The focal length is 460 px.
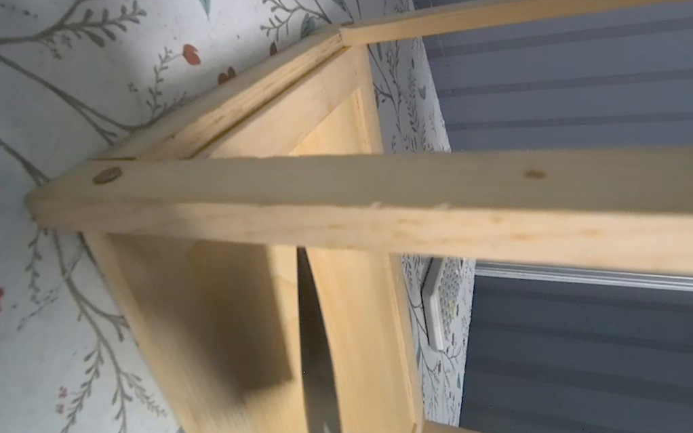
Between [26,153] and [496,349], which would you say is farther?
[496,349]

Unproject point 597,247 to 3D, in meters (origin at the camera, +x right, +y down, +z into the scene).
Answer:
(0.034, 0.004, 0.062)

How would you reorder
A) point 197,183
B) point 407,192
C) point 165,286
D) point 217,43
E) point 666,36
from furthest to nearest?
point 666,36, point 217,43, point 165,286, point 197,183, point 407,192

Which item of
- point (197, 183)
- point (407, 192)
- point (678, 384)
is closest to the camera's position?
point (407, 192)

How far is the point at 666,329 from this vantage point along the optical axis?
68.2 cm

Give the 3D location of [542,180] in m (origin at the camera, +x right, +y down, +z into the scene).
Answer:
(0.029, -0.005, 0.069)

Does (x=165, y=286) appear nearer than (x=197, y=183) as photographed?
No

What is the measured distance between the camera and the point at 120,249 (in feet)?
0.359

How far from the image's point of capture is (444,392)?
0.559 metres

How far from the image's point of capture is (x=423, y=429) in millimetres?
381

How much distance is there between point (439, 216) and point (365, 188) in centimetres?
1.5

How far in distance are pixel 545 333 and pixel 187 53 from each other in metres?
0.720

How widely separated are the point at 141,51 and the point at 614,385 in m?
0.744

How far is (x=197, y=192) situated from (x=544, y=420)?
2.375 ft

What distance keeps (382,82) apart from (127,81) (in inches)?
9.07

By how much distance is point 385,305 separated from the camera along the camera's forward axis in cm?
29.5

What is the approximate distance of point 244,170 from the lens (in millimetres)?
96

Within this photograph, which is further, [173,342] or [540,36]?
[540,36]

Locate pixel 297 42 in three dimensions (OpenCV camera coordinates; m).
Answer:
(-0.025, -0.081, 0.225)

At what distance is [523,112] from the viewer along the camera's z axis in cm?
52.8

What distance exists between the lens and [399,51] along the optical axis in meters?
0.375

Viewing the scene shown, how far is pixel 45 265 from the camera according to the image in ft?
0.383

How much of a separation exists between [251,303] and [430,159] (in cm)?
9.8
